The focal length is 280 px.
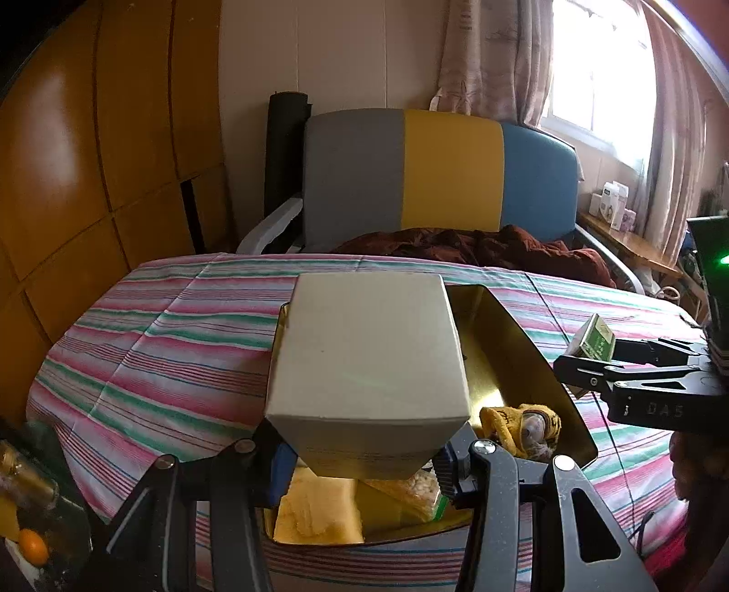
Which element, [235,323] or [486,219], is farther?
[486,219]

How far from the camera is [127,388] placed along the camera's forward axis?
279 mm

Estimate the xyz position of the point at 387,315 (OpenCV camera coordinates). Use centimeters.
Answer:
(0.7, -0.1, 8.4)

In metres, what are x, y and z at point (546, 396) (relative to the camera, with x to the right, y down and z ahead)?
(0.197, 0.084, 0.247)

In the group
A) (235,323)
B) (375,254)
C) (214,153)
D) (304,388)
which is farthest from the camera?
(214,153)

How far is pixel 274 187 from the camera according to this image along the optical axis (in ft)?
3.401

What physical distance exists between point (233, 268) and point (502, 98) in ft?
3.920

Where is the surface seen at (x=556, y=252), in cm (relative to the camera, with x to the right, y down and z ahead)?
(52.9, -18.3, 61.6)

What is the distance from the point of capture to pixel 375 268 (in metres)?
0.508

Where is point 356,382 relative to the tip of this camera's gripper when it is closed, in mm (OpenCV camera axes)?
(-1, -19, -61)

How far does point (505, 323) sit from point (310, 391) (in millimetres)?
318

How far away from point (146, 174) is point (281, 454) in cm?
107.3

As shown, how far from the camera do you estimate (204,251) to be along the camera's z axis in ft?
3.568

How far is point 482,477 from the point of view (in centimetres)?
6.7

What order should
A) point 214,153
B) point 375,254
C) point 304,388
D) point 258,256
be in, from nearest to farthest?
point 304,388 → point 258,256 → point 375,254 → point 214,153

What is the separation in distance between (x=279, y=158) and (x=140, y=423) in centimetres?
107.8

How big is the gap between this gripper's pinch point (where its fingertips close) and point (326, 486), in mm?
106

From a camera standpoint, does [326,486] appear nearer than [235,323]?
Yes

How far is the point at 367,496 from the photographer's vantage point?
0.200 meters

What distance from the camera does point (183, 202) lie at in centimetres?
88.6

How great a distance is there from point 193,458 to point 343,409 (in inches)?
10.15

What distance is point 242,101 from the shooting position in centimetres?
95.0

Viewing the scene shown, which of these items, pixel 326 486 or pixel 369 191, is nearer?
pixel 326 486

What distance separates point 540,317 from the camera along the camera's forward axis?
15.48 inches

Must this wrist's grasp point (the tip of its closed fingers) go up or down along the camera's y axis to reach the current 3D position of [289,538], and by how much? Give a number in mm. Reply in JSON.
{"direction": "down", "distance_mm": 114}

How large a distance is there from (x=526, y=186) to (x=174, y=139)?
4.511 ft

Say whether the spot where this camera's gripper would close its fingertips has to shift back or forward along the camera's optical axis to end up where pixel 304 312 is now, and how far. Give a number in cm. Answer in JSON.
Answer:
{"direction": "back", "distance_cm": 4.6}
